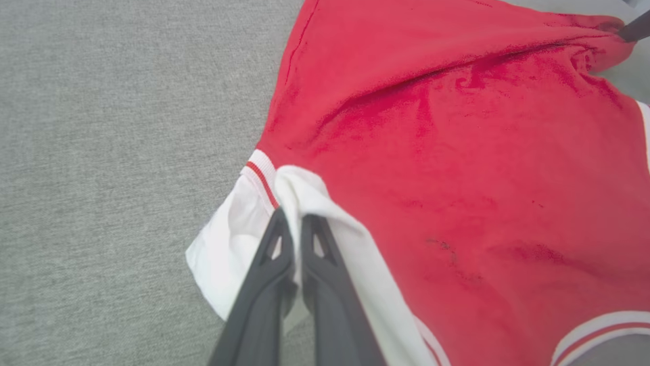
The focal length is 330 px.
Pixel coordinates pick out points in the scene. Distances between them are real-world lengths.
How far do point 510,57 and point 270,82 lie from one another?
0.213 meters

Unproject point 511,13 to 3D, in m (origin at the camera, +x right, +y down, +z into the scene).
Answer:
(0.185, -0.168, 0.331)

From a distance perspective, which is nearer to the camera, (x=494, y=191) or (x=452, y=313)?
(x=452, y=313)

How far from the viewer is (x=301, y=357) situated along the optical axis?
0.148 m

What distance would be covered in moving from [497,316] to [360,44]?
209 millimetres

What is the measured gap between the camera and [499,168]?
0.227 meters

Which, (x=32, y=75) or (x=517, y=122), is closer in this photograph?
(x=32, y=75)

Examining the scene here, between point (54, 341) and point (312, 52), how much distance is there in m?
0.228

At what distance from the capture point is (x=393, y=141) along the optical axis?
219 mm

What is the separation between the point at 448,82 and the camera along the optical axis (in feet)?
0.849

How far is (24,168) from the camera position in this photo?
0.159 meters

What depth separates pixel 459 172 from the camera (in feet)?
0.713

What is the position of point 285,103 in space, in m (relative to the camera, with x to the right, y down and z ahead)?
(-0.026, -0.052, 0.214)

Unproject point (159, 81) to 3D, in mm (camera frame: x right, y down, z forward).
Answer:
(-104, -64, 205)

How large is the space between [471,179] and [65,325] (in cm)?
23.2

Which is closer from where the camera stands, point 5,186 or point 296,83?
point 5,186

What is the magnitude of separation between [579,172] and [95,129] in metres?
0.321

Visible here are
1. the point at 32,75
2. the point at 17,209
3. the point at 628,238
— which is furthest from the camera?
the point at 628,238

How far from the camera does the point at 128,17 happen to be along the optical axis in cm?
23.2

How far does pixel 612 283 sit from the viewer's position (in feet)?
0.669

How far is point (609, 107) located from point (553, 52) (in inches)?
2.69

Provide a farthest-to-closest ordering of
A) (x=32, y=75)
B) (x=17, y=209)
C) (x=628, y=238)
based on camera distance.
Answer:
(x=628, y=238)
(x=32, y=75)
(x=17, y=209)

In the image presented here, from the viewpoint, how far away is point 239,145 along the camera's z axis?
19.4 cm
